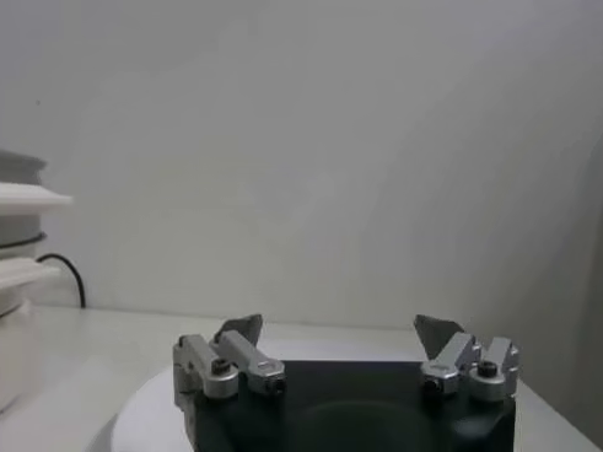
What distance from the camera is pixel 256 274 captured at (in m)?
0.645

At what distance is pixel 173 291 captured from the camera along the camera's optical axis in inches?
25.71

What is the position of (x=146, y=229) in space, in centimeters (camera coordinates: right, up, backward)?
(-24.1, -0.5, -64.8)

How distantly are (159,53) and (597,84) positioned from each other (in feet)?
2.195

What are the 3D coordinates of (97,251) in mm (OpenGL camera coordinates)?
(-320, -40, -654)

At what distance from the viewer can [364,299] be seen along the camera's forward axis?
0.640m

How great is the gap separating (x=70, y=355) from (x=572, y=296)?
0.718m

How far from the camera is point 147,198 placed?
0.645 m

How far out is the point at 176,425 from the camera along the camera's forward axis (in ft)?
1.079

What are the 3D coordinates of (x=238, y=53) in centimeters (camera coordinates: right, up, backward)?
(-9.4, 26.0, -62.0)

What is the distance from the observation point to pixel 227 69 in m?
0.623

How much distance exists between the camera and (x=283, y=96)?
0.619 m

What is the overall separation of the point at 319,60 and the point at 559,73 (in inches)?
14.29

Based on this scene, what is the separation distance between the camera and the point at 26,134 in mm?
657

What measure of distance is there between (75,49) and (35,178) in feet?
1.258

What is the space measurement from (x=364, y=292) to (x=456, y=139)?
0.906 feet

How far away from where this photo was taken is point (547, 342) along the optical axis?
24.99 inches

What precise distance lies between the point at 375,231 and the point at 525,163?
25.3 cm
